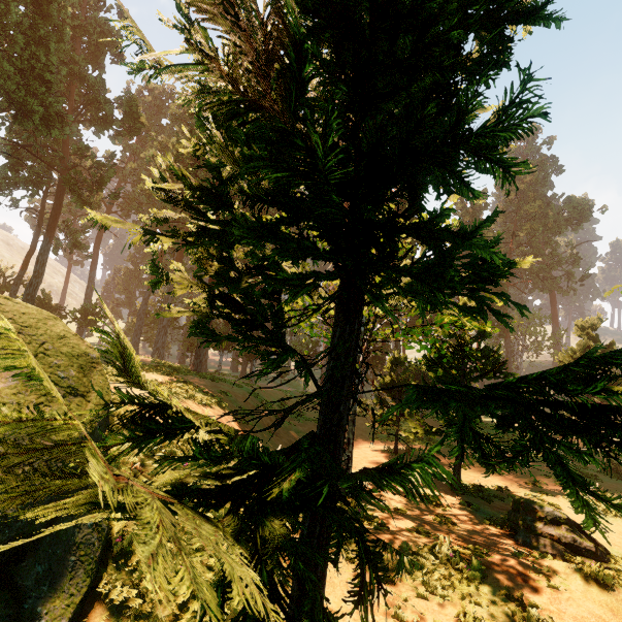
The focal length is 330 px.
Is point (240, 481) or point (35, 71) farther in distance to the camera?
point (35, 71)

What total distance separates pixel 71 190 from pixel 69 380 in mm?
23346

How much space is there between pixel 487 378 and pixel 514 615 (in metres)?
9.80

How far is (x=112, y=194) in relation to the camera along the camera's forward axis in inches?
921

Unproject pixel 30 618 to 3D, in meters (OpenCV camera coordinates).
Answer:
(-3.55, 3.89, 4.13)

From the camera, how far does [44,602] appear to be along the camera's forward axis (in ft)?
14.1

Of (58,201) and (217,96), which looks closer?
(217,96)

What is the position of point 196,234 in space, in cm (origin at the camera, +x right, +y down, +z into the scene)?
(-159, -105, 460)

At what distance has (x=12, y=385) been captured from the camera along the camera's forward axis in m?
5.32

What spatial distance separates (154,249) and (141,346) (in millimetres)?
79411

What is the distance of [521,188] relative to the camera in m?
57.1

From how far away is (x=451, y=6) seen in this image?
1946 mm

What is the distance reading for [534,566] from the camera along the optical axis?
783 centimetres

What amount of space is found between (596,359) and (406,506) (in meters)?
11.6

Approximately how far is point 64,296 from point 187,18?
72.3m

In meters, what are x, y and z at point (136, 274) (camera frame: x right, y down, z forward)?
(-32.26, -6.59, 61.36)

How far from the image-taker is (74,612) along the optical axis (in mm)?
4467

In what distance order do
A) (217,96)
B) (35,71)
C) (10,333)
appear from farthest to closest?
(35,71) → (217,96) → (10,333)

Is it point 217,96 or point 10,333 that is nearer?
point 10,333

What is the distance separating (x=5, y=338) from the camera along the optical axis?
3.33ft

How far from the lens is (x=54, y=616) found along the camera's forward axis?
4.26 m

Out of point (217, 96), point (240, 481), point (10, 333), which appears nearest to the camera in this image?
point (10, 333)

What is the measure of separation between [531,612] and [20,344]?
9.43 meters
